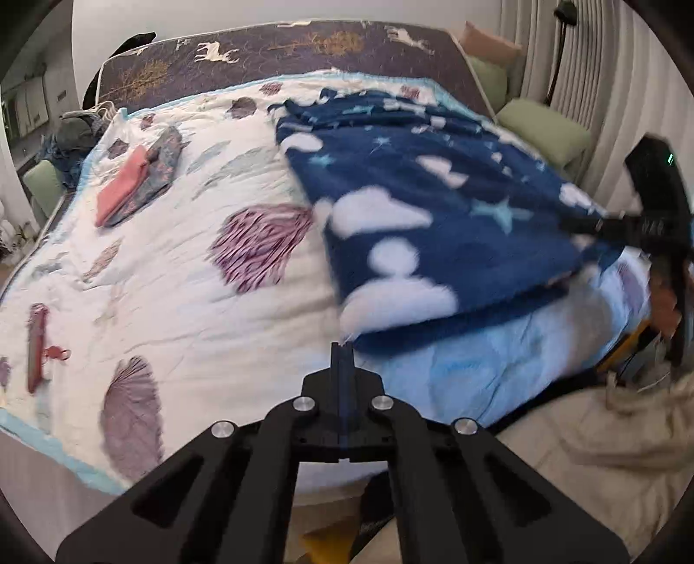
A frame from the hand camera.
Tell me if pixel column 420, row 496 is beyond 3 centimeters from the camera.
Yes
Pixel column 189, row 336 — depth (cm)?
15.9
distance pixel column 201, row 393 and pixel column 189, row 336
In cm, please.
4.4
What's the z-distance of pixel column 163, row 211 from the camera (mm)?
341
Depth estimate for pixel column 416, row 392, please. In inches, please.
5.5
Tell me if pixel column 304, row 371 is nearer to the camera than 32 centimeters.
Yes
